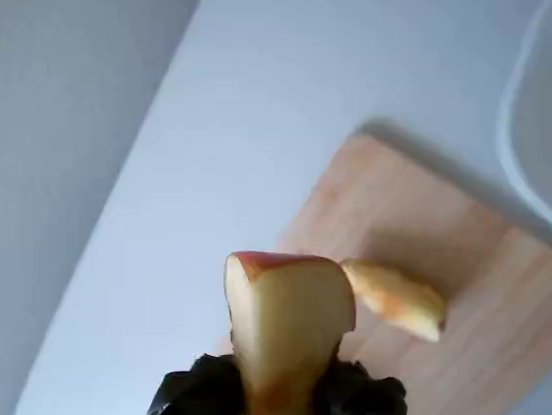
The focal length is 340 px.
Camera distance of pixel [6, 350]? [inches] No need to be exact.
The depth is 16 inches.
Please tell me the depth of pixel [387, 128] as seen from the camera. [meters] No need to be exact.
I'd estimate 0.24 meters.
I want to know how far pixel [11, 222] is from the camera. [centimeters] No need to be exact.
34 centimeters.
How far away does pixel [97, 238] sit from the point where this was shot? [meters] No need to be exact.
It's about 0.37 meters away.
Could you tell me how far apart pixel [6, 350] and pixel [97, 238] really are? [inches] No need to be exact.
Straight line: 9 inches.
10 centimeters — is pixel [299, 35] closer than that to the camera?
No
